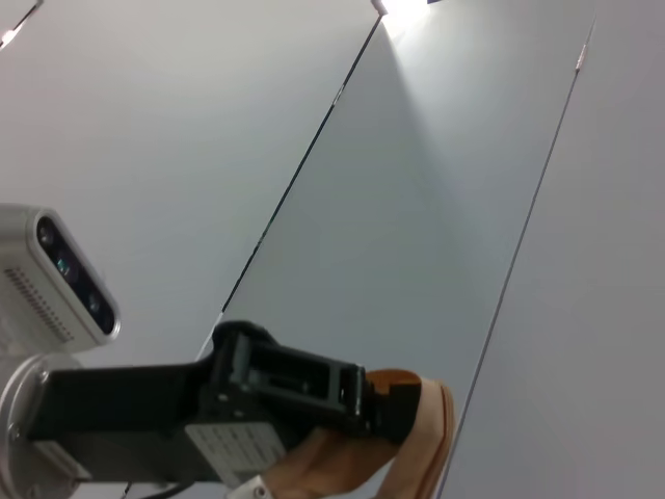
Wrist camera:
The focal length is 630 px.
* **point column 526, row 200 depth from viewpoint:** 71.4 cm.
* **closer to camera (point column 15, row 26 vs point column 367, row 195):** Point column 15, row 26.
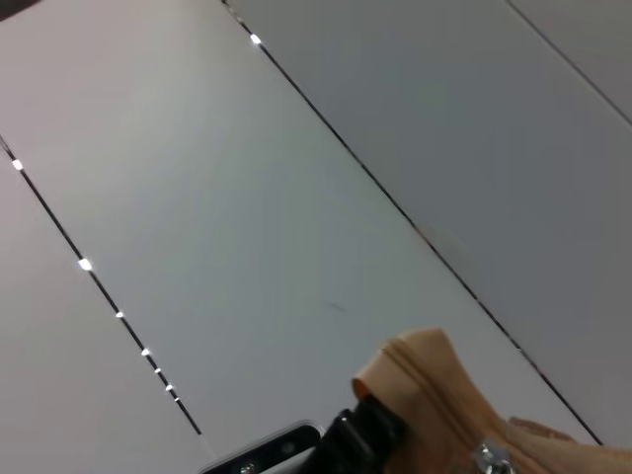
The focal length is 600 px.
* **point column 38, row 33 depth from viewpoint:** 95.8 cm.
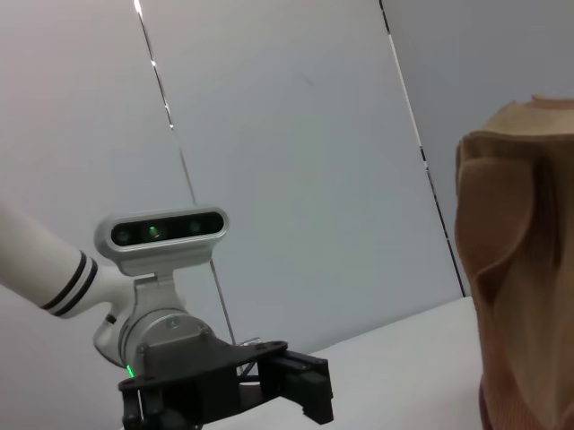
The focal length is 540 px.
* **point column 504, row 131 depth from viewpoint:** 30.8 cm.
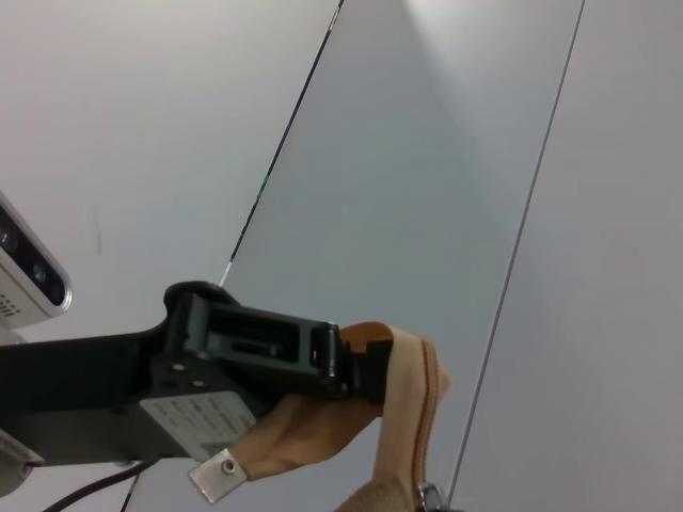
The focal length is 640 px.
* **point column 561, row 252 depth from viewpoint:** 58.5 cm.
